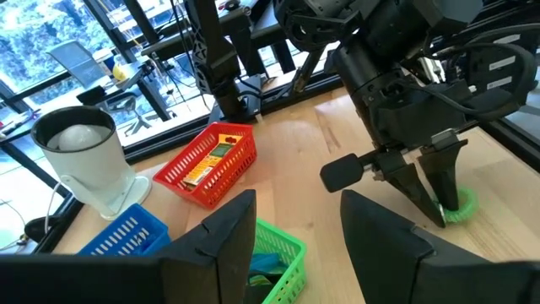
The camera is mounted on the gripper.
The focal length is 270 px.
### If the gripper moves 40 cm forward, will its fingertips overshoot the blue basket located at (x=133, y=236)? (yes/no)
yes

### Compared with the blue basket located at (x=133, y=236), which side is the green basket located at (x=274, y=241) on in the image, left or right?
right

### If the robot picked up the red basket located at (x=214, y=186) and set it down at the green basket located at (x=274, y=241), would the object move farther from the camera or closer to the camera?
closer

### Horizontally, is the gripper to the left or right of the red basket located at (x=214, y=186) in the frame?
right

### Measured from the blue basket located at (x=133, y=236), is the red basket located at (x=214, y=186) up or down in the camera frame?
up

### Tell me if the green basket located at (x=274, y=241) is up or down from the red basket located at (x=214, y=186) in this photo.
down

